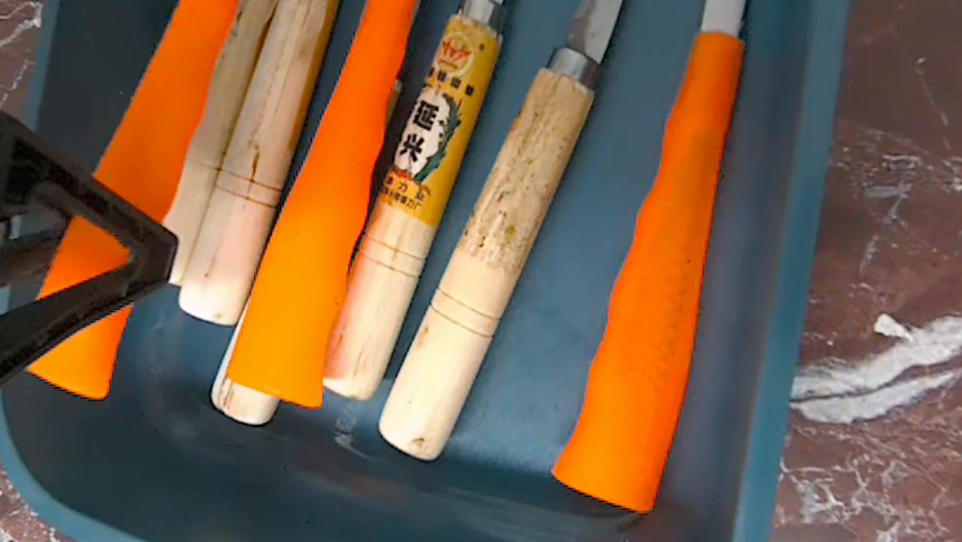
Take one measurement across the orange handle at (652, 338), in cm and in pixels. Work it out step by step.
Physical size ≈ 13.5 cm
Edges: (600, 498), (739, 74)
Size in pixels = √((739 - 600)² + (498 - 74)²) = 446 px
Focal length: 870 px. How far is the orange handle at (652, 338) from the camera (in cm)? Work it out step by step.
Distance from the camera = focal length · physical size / size in pixels = 870 · 13.5 / 446 = 26.3 cm
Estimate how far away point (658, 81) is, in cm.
30.0
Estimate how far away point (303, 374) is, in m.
0.277
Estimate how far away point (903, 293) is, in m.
0.271
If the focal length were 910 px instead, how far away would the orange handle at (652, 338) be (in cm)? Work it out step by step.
Distance from the camera = focal length · physical size / size in pixels = 910 · 13.5 / 446 = 27.5 cm
